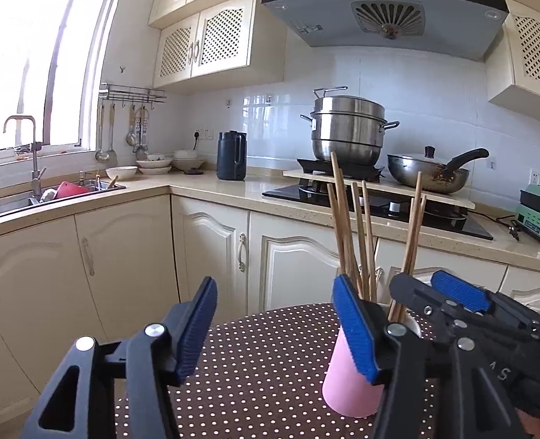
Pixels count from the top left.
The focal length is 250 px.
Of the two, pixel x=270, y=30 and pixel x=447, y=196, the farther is pixel x=270, y=30.
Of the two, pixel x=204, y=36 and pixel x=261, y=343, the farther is pixel x=204, y=36.
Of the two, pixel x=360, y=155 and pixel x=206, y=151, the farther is pixel x=206, y=151.
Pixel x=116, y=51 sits 1.01 m from the camera.
